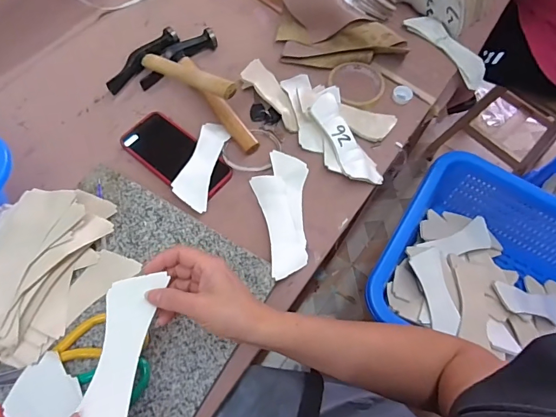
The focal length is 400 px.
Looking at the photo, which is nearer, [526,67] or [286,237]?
[286,237]

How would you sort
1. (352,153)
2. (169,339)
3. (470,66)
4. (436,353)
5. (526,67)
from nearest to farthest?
(436,353) < (169,339) < (352,153) < (470,66) < (526,67)

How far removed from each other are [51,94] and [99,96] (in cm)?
7.9

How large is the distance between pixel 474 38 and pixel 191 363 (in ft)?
2.412

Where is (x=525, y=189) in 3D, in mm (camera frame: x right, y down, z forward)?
(409, -31, 679)

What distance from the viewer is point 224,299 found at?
365 millimetres

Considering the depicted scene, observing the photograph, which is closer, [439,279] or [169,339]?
[169,339]

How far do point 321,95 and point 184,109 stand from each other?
0.696 feet

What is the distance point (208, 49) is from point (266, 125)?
0.180 meters

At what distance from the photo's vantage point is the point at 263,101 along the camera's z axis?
630mm

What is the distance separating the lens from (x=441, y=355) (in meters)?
0.380

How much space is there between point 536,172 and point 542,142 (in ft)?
0.327

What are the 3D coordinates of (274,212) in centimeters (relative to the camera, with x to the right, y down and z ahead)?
(-0.5, 0.5, 54.6)

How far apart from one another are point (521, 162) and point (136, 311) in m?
1.208

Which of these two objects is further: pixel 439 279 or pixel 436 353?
pixel 439 279

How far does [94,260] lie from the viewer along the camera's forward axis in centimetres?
48.1

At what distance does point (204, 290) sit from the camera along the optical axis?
0.373 metres

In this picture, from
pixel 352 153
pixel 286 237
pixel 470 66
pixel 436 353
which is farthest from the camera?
pixel 470 66

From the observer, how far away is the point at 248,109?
2.052 ft

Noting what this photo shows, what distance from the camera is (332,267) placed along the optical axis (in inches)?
48.21

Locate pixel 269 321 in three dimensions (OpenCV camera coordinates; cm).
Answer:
(-0.9, 10.6, 37.4)

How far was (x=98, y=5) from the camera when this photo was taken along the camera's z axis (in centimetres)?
67.6

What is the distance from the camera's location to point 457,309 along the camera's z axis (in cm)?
61.4
